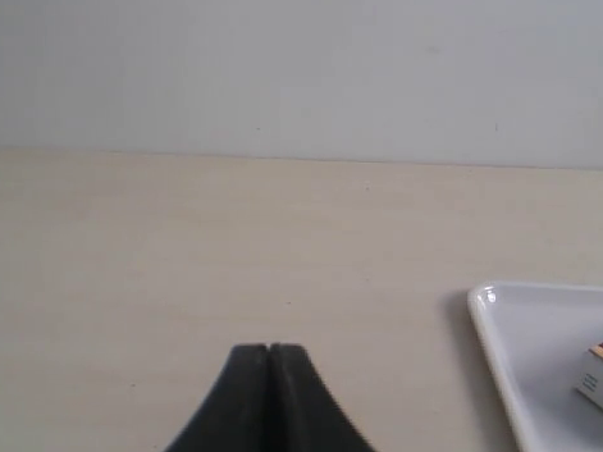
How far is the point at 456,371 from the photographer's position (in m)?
0.41

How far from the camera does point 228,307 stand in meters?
0.45

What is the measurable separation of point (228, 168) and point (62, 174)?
168 millimetres

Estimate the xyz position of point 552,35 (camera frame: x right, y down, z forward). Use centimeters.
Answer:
(23.7, -18.1, 61.6)

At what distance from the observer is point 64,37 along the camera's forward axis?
59.5cm

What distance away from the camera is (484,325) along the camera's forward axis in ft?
1.44

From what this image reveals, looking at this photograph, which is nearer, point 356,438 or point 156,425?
point 356,438

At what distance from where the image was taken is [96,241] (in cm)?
52.0

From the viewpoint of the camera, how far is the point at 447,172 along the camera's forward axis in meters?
0.68

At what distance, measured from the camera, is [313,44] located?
2.000ft

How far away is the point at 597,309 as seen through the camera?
477 millimetres

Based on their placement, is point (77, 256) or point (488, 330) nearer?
point (488, 330)

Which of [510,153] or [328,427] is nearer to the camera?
[328,427]

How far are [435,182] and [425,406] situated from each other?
12.50 inches

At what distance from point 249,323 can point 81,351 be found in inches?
4.43

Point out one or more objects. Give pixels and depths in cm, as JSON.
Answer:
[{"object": "tray", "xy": [512, 378], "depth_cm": 40.4}]

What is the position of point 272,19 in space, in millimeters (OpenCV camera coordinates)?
(-28, -194, 594)

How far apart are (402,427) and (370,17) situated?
1.271 ft
